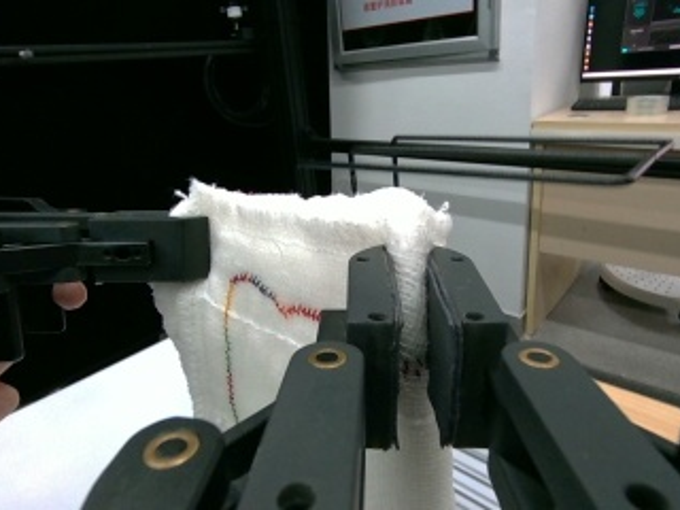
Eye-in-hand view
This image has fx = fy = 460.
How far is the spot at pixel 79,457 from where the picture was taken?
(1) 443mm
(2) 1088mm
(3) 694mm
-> 1
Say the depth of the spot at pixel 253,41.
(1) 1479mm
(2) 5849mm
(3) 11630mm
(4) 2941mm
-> 1
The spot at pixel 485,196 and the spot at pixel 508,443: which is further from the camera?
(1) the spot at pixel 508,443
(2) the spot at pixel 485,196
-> 2
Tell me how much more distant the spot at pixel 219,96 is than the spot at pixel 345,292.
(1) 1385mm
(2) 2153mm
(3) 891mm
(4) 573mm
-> 1
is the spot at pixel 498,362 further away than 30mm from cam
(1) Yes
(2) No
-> 1
